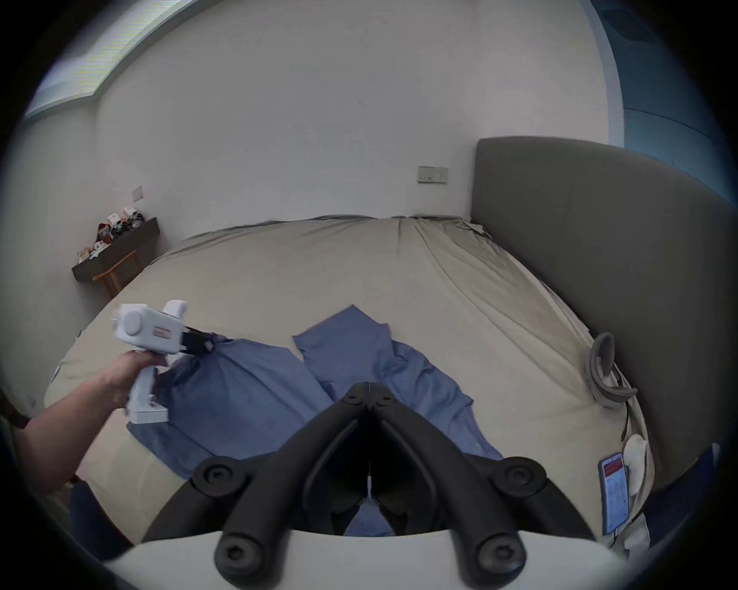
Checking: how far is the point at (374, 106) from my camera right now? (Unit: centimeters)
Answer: 85.5 centimeters.
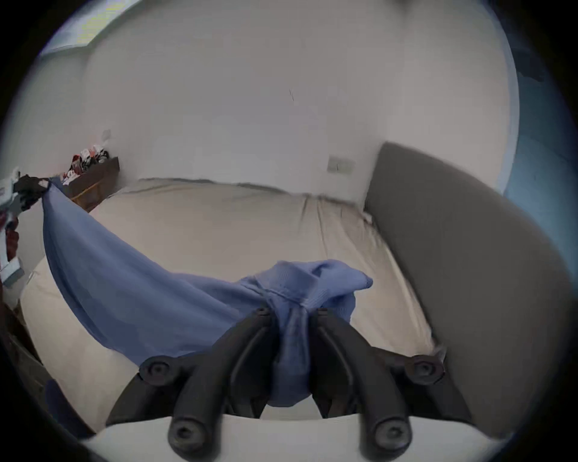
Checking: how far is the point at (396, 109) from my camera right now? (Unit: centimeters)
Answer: 79.7 centimeters.
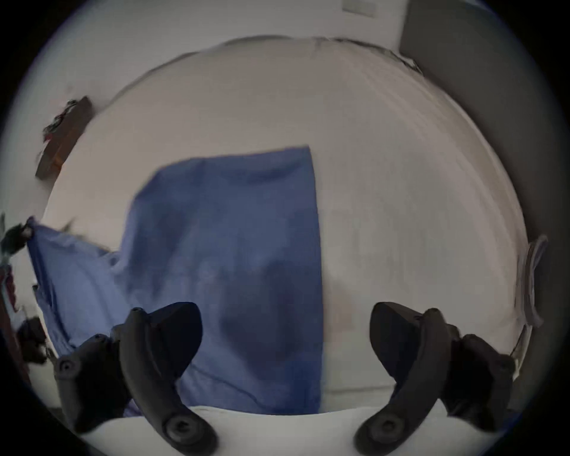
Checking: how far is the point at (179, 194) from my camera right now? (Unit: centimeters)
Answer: 14.0 centimeters.
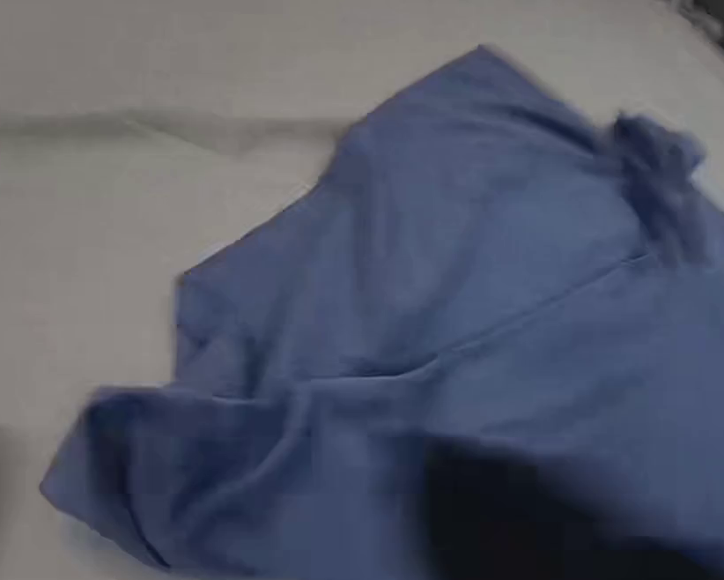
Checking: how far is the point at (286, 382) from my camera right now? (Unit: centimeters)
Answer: 20.0 centimeters.
